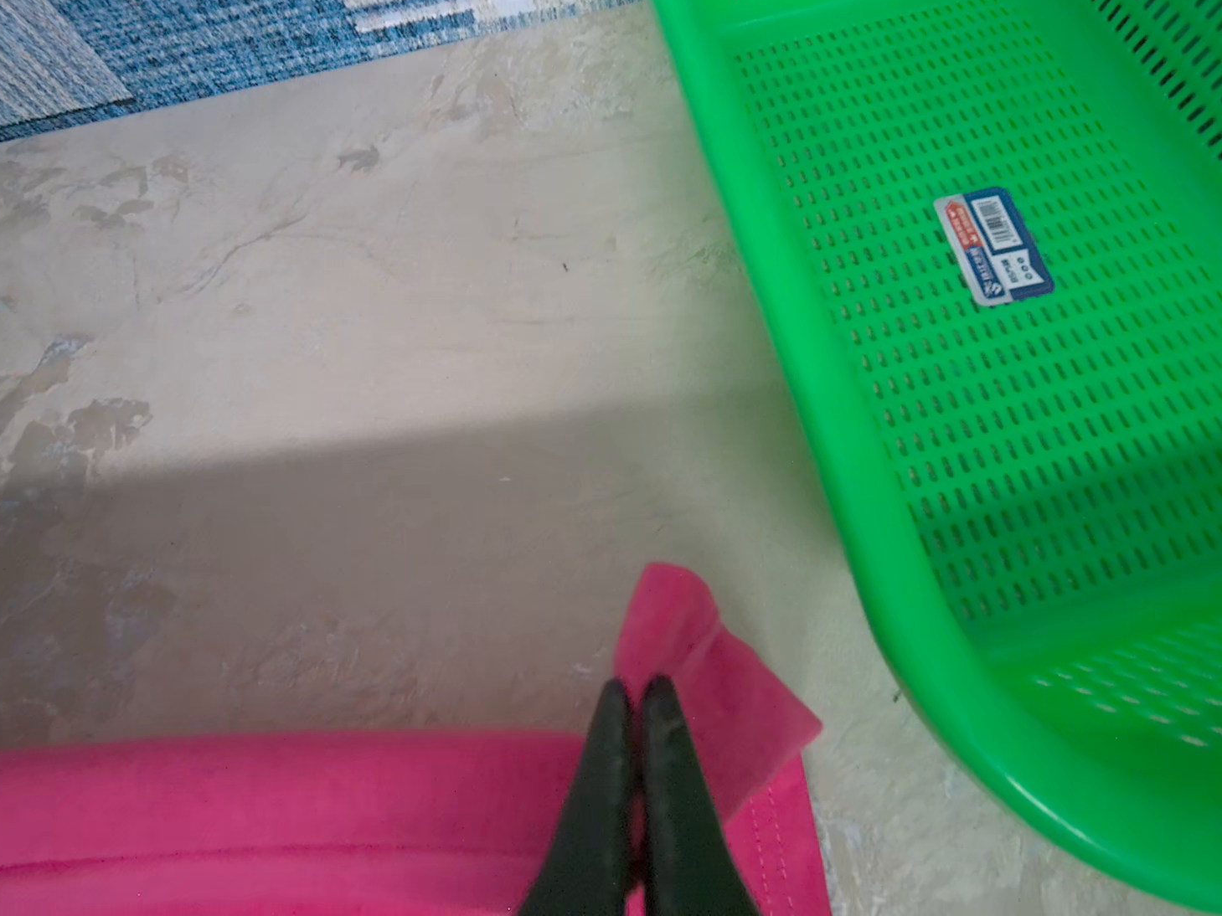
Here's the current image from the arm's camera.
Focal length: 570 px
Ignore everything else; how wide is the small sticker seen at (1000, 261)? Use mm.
35 mm
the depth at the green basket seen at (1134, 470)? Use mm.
212 mm
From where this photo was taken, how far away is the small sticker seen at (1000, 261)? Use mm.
246 mm
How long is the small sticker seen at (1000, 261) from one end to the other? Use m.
0.052 m
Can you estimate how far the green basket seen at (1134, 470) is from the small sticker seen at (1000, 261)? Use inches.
3.7 in
